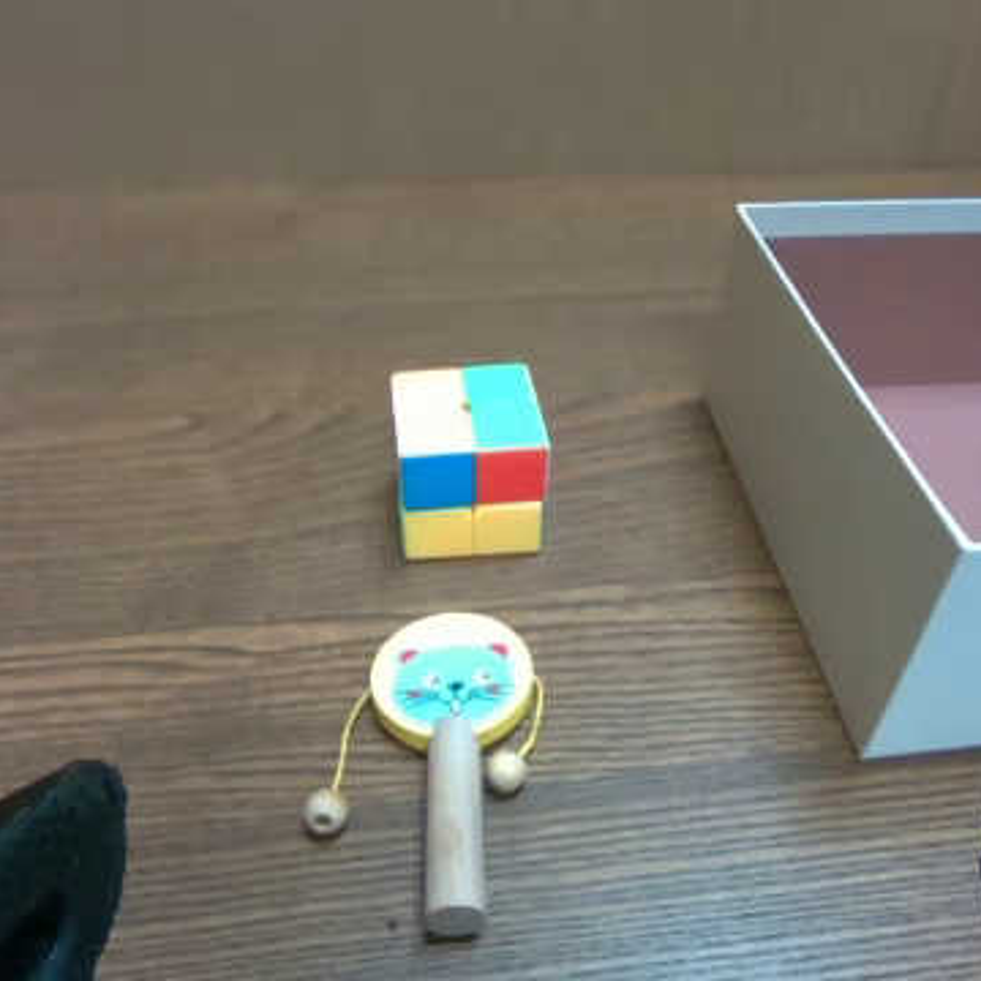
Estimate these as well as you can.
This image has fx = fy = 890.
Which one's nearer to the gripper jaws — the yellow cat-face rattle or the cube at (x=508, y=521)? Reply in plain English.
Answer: The yellow cat-face rattle is closer.
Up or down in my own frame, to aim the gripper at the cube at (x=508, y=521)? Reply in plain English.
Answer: You'd move down.
